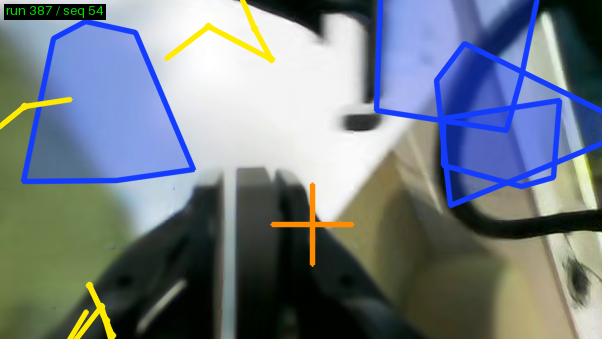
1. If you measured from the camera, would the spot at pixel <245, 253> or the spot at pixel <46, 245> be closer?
the spot at pixel <245, 253>
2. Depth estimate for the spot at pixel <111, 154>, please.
231 millimeters
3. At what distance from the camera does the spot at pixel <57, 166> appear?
210 millimeters
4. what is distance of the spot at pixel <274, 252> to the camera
93 millimeters
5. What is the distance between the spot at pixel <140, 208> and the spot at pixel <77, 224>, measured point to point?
33 millimeters
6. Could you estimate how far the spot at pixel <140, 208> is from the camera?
238 millimeters
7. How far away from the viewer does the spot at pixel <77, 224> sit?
213 millimeters
